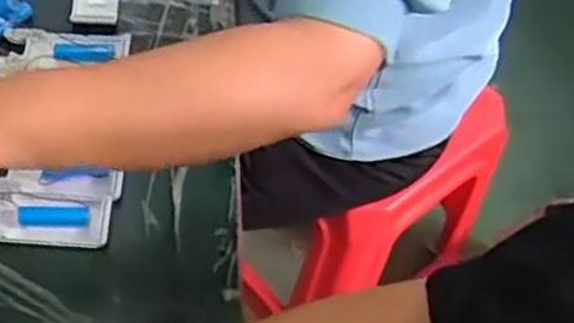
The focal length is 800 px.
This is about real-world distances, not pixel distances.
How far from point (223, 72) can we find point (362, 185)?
447 millimetres

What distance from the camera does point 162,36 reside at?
26.96 inches

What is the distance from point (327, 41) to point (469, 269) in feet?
0.509

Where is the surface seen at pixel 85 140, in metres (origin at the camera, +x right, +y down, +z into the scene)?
(-0.115, -0.012, 0.450)

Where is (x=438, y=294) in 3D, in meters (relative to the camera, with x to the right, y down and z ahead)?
(0.081, 0.073, 0.452)

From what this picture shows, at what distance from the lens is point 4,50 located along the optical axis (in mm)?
646

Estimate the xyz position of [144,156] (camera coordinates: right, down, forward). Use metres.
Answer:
(-0.085, -0.003, 0.468)

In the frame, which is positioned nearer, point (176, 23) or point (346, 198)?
point (176, 23)

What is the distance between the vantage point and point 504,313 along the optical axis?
42.2 centimetres

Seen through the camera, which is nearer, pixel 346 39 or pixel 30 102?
pixel 30 102

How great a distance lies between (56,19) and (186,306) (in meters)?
0.268

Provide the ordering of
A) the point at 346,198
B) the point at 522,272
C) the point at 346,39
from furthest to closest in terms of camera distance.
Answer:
1. the point at 346,198
2. the point at 346,39
3. the point at 522,272

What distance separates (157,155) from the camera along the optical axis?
47.0cm

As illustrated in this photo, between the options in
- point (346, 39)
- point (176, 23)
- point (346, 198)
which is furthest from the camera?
point (346, 198)

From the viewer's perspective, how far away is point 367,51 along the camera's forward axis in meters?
0.504

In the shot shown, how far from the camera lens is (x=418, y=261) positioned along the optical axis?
1.497 meters

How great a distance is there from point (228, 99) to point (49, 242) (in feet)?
0.647

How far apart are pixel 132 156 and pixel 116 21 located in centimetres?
25.1

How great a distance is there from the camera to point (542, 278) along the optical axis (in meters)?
0.411

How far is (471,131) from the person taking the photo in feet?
3.478

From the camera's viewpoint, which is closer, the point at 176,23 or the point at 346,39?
the point at 346,39

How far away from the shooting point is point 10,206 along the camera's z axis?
1.878 ft

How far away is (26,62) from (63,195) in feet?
0.402
